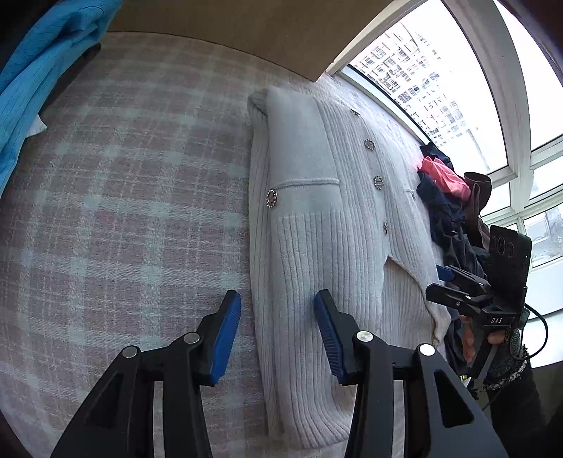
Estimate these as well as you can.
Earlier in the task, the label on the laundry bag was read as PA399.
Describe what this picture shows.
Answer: A pale ribbed garment lies folded on a grey checked surface, with black gripper fingers with blue tips in front of it, a second gripper held by a hand at the right, and blue fabric in the top left corner.
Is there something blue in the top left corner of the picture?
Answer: Yes, there is some blue fabric in the top left corner.
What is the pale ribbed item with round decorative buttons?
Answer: A folded knit garment
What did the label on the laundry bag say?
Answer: PA399
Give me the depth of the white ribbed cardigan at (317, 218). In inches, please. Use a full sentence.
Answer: The camera is separated from the white ribbed cardigan at (317, 218) by 5.0 inches.
